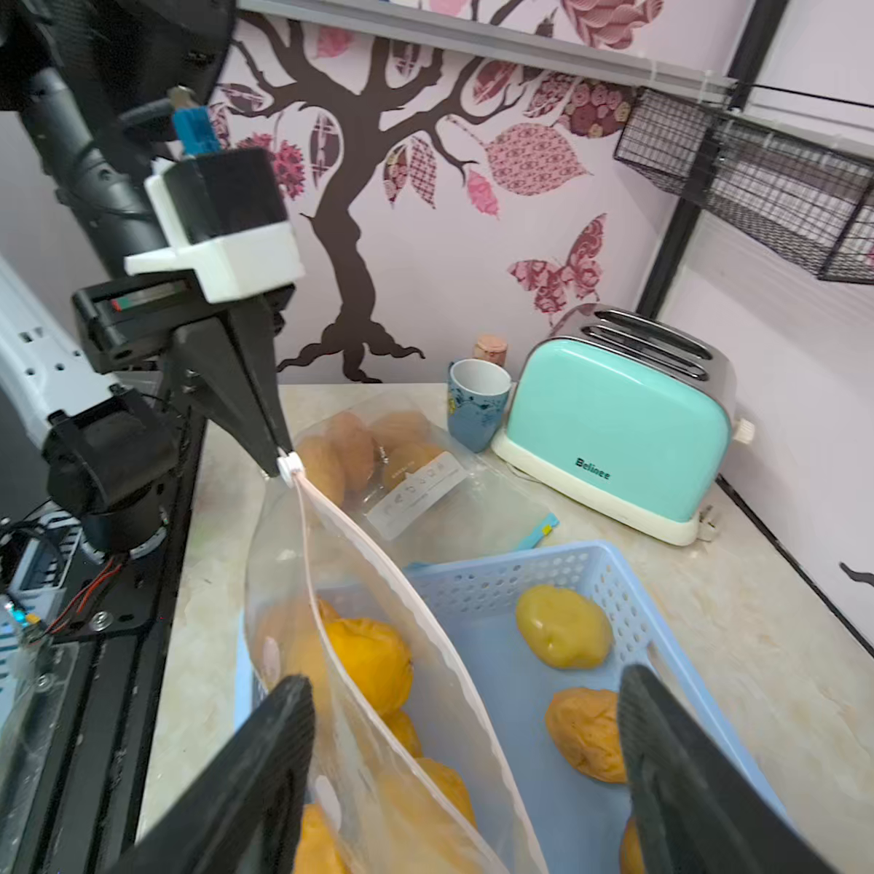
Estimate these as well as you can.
Q: Where should a text box go to avoid covering the blue basket at (578, 808), right or left?
A: Left.
Q: If only a small patch of counter is free, is the blue floral mug the better one to put there rather than the mint-green toaster?
A: Yes.
Q: If a lid made to fit the blue floral mug were put over the mint-green toaster, would it be too small?
A: Yes.
Q: Suppose a robot must pull the mint-green toaster, not push it, so it ends up further off-centre in the image. Which side of the mint-green toaster should the gripper hold, right or left?
A: Right.
Q: Scanning the photo from the right edge inward, does the mint-green toaster show up earlier than the blue floral mug?
A: Yes.
